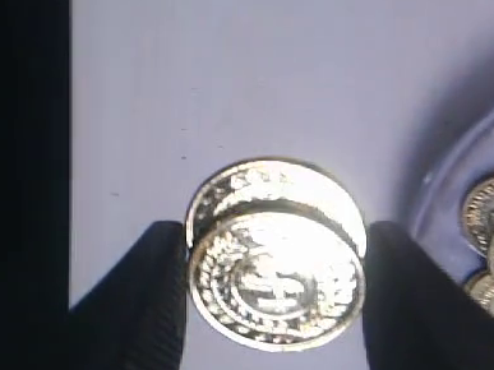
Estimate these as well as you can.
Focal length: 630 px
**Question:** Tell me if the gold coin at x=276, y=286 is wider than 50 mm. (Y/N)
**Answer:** N

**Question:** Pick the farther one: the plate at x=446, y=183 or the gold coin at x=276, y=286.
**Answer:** the plate

